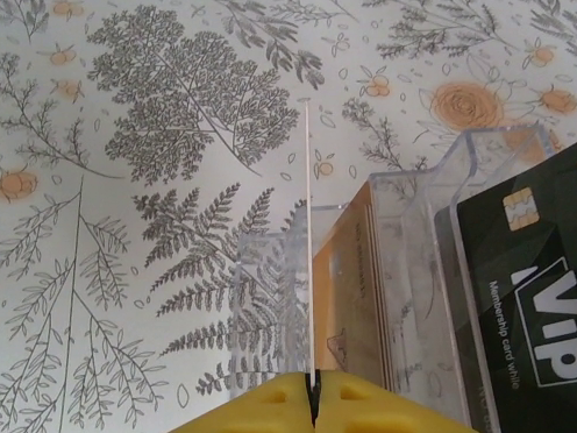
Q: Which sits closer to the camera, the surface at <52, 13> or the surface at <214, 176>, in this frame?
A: The surface at <214, 176>.
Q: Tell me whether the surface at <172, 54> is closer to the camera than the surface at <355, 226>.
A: Nope.
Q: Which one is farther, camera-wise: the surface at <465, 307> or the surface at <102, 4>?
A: The surface at <102, 4>.
